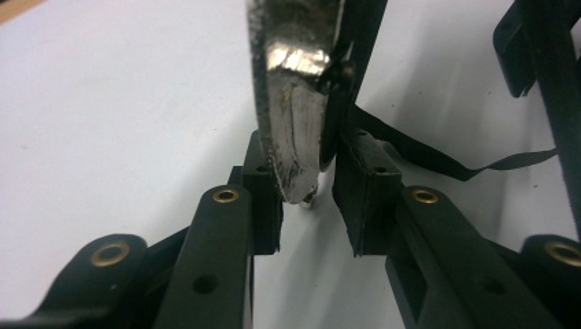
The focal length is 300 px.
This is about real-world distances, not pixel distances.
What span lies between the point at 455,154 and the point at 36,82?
0.269 meters

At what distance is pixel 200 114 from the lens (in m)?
0.175

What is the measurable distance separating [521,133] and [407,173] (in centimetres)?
6.6

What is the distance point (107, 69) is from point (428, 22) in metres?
0.231

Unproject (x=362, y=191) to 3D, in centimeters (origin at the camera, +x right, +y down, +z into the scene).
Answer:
(2.0, 0.7, 8.2)

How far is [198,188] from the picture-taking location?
0.146m

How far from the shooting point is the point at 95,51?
0.221 metres

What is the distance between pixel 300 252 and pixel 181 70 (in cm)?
14.8

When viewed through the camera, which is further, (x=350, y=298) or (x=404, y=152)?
(x=404, y=152)

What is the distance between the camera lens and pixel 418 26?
0.212m

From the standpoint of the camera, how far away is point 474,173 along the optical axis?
14.0 centimetres

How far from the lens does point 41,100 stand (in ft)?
0.629

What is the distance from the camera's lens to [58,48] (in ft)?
0.743

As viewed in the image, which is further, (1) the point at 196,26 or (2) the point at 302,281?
(1) the point at 196,26

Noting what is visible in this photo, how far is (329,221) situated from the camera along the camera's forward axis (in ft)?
0.433

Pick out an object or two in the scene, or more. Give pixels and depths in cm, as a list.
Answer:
- thin black strap [439,161]: 14.6 cm

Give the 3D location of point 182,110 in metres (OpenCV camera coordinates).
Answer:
(-0.065, -0.033, 0.178)

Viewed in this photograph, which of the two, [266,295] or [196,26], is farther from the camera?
[196,26]
